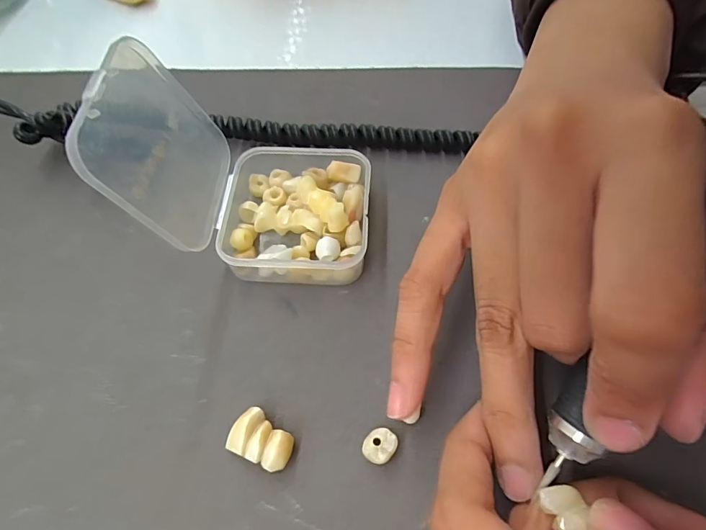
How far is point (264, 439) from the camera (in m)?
0.132
